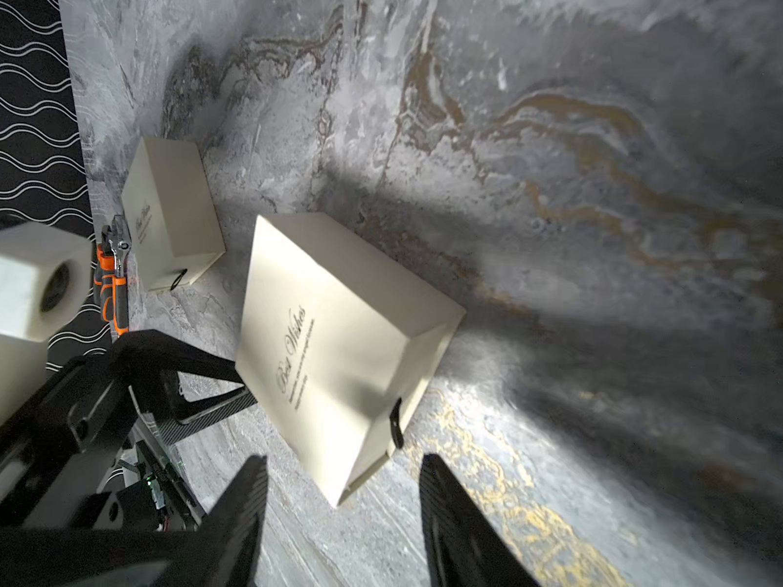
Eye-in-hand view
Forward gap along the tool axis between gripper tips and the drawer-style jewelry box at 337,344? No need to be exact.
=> Roughly 3 cm ahead of the tips.
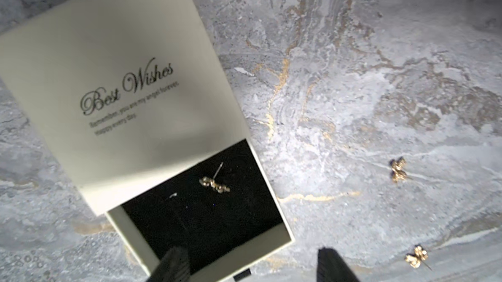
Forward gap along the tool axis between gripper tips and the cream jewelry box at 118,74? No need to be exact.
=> Roughly 5 cm ahead of the tips.
